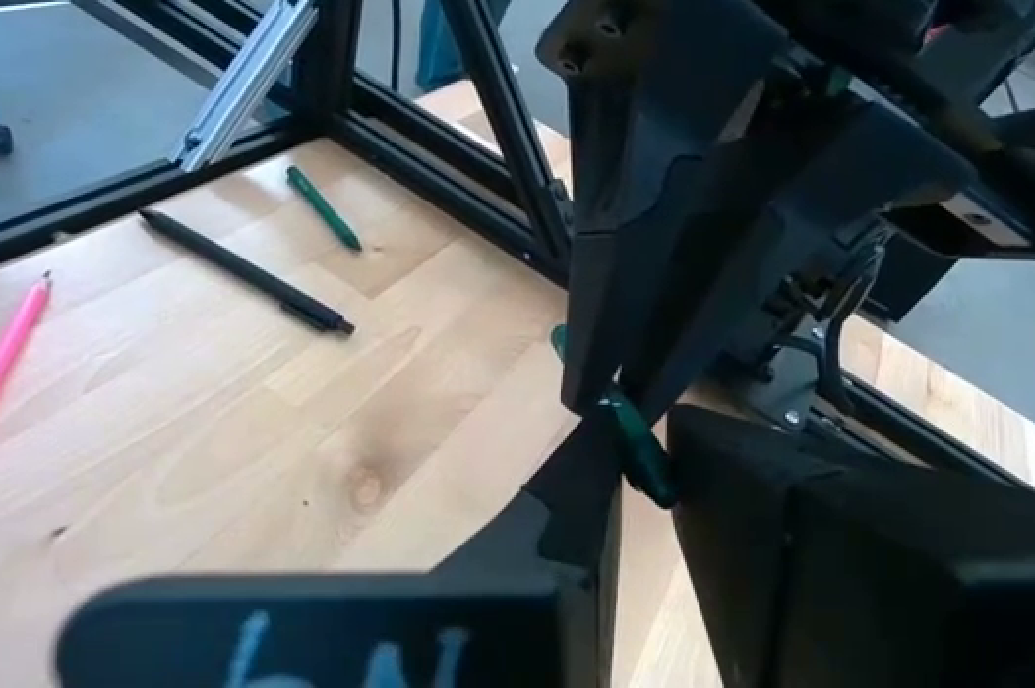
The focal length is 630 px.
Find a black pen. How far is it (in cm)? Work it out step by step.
Position in the image: (302, 305)
Opposite edges: (141, 214), (349, 333)
Size in the image = sqrt((349 - 141)^2 + (333 - 214)^2) = 240 px
Physical size: about 14.4 cm
Depth = focal length * physical size / size in the image = 630 * 14.4 / 240 = 37.8 cm
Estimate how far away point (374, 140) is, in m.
0.476
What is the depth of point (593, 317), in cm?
11.9
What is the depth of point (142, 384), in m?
0.306
